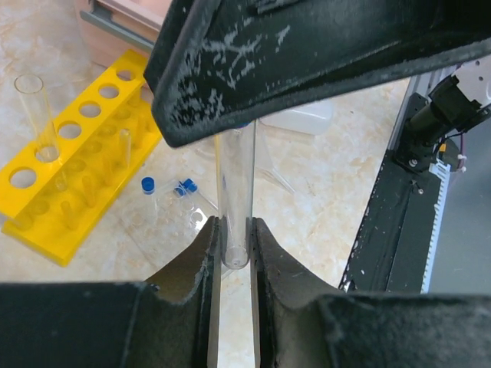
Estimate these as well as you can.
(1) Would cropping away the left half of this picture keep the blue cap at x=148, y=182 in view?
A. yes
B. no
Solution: B
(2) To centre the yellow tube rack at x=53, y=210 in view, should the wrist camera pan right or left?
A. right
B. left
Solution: B
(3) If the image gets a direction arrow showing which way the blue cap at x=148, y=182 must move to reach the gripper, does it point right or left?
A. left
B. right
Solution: B
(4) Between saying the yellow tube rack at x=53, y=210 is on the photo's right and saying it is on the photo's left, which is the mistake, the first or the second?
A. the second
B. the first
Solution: B
